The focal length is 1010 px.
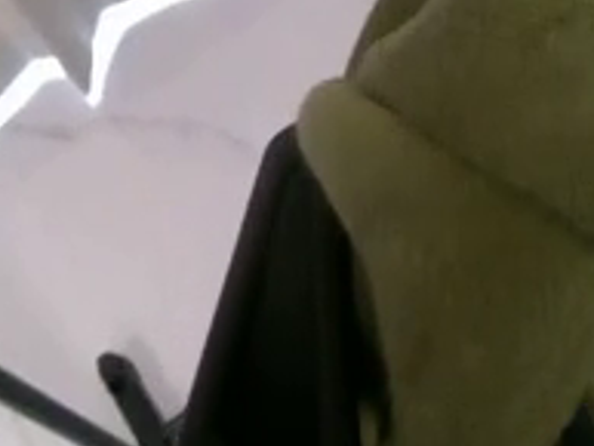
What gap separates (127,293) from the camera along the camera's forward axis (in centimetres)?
131.1

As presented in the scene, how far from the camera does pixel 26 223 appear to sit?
4.611 ft

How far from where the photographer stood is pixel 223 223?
1318mm

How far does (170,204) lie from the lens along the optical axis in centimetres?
136.0

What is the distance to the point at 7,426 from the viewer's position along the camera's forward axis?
1.267m

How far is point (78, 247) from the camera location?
1.364 m

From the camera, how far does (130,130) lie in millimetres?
1432
